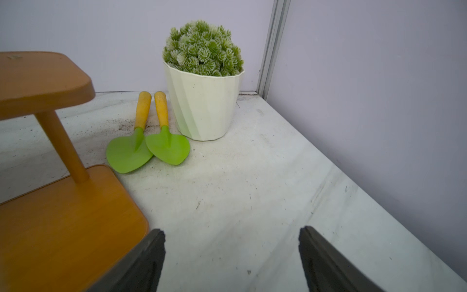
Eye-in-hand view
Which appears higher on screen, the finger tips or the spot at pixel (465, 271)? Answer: The finger tips are higher in the 2D image.
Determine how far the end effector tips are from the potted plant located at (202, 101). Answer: 19.8 centimetres, roughly.
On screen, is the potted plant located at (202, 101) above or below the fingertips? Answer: The potted plant located at (202, 101) appears above the fingertips in the photo.
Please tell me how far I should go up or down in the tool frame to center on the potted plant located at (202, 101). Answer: It's 2.9 centimetres up.
